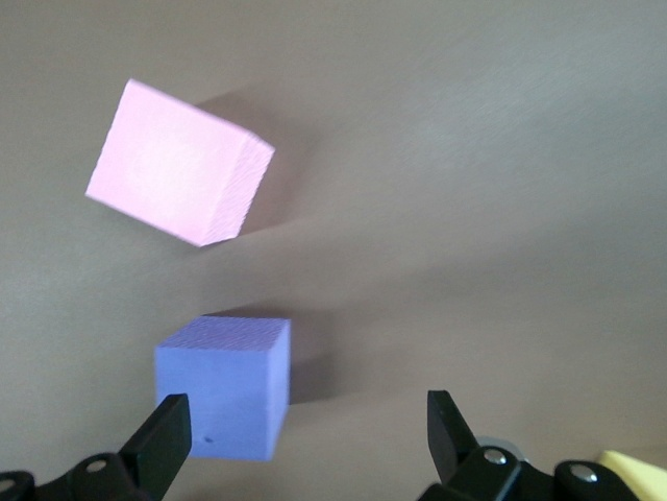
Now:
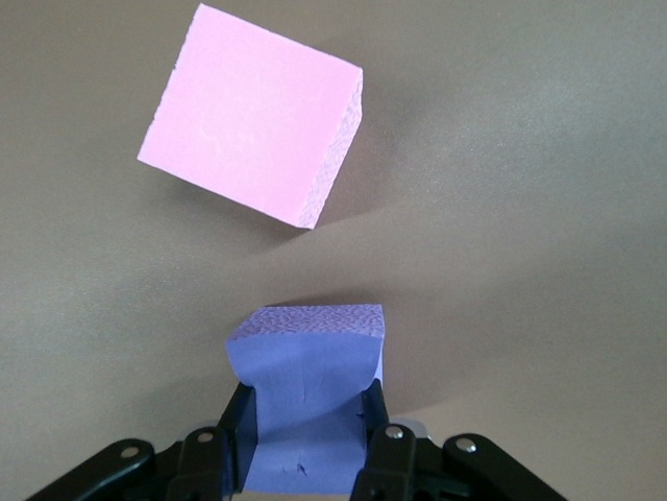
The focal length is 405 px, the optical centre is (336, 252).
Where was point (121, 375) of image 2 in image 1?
[88, 347]
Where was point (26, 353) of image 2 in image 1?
[13, 328]
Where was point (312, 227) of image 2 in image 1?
[233, 236]
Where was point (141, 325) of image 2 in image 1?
[103, 308]
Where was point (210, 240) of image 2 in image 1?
[155, 244]
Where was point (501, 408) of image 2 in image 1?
[382, 379]
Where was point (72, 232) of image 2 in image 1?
[47, 234]
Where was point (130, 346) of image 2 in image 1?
[95, 324]
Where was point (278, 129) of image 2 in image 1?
[187, 175]
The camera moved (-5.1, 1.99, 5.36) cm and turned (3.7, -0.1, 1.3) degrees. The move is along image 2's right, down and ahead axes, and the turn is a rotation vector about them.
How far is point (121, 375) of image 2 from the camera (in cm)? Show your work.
Match in image 1: (88, 347)
Lens distortion: small
With the camera's turn undone = (88, 347) rotated by (-3.7, 0.1, -1.3) degrees = (87, 381)
Shift in x = 87 − 121 = -34 px
Pixels from centre = 87 − 336 = -249 px
Depth = (focal length × move right − pixels from centre × move ahead) ÷ shift = (405 × (-5.1) − (-249) × 5.36) ÷ (-34) = (-2065.5 − (-1334.64)) ÷ (-34) = -730.86 ÷ (-34) = 21.5 cm
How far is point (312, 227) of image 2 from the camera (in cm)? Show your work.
Match in image 1: (233, 236)
Lens distortion: small
With the camera's turn undone = (233, 236) rotated by (-3.7, 0.1, -1.3) degrees = (234, 264)
Shift in x = 234 − 312 = -78 px
Pixels from centre = 234 − 336 = -102 px
Depth = (focal length × move right − pixels from centre × move ahead) ÷ shift = (405 × (-5.1) − (-102) × 5.36) ÷ (-78) = (-2065.5 − (-546.72)) ÷ (-78) = -1518.78 ÷ (-78) = 19.5 cm
